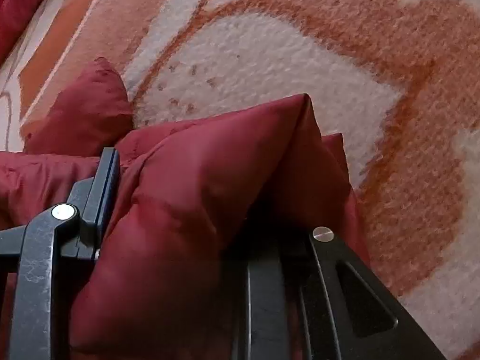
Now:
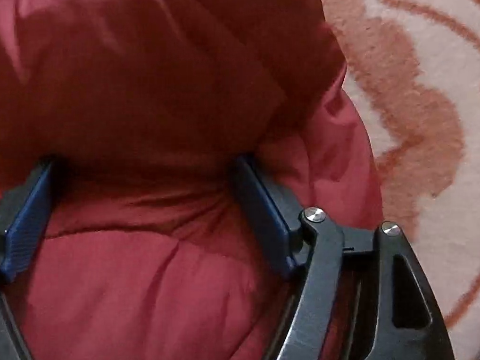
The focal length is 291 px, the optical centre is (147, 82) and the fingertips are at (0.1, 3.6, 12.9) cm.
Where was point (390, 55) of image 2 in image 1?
out of view
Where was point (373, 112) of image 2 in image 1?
[360, 72]
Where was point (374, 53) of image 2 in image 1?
[340, 7]
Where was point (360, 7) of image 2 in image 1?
out of view
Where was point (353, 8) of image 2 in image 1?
out of view
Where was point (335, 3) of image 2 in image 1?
out of view
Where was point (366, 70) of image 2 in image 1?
[337, 30]
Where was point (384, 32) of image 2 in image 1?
out of view
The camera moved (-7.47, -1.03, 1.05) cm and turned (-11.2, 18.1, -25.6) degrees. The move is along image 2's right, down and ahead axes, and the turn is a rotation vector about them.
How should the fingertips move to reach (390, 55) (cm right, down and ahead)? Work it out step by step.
Match in image 1: out of view, so can't triangulate
Depth ≈ 15.0 cm
Right of the camera ≈ 17.0 cm
Down from the camera ≈ -1.9 cm
From the fingertips = (right, down, depth) - fingertips = (17.0, -1.9, 15.0) - (0.1, 3.6, 12.9) = (16.9, -5.5, 2.1) cm
Would the fingertips close on that exact spot? no
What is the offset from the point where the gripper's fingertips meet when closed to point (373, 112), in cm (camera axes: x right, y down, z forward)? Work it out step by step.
Match in image 1: (360, 72)
Lens distortion: too large to triangulate
Depth ≈ 14.0 cm
Right of the camera ≈ 14.1 cm
Down from the camera ≈ 1.8 cm
From the fingertips = (right, down, depth) - fingertips = (14.1, 1.8, 14.0) - (0.1, 3.6, 12.9) = (14.0, -1.8, 1.1) cm
Would the fingertips close on that exact spot? no
